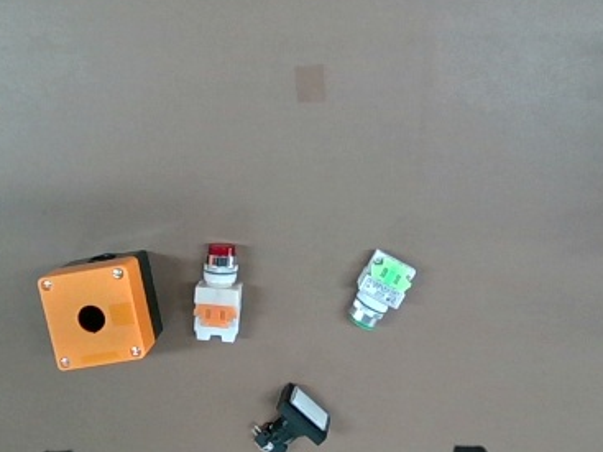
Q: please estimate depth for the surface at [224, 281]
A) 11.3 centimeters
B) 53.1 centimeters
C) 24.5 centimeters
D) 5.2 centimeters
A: B
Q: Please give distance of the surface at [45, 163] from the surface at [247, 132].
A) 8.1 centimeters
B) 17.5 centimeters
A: B
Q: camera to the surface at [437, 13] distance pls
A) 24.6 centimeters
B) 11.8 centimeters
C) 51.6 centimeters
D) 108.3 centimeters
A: C
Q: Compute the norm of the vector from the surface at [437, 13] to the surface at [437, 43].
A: 2.4 centimeters.
